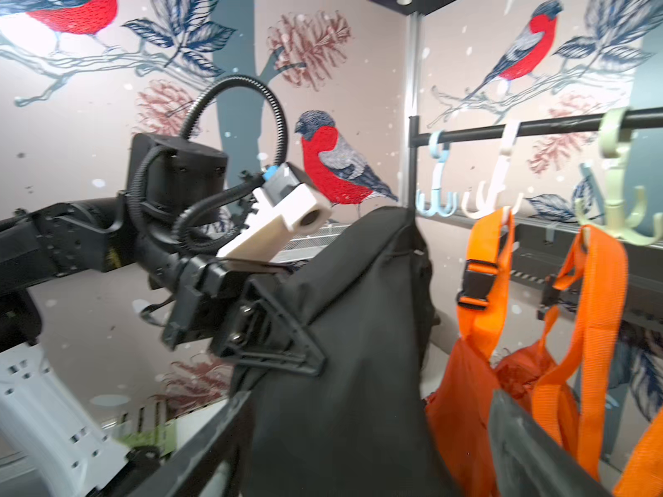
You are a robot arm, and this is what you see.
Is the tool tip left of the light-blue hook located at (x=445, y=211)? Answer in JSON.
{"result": true}
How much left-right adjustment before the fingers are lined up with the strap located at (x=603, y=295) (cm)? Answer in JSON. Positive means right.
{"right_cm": 22.9}
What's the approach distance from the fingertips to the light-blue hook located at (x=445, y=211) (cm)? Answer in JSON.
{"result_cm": 37.6}
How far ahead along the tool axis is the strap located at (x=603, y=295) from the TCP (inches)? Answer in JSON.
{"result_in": 6.5}
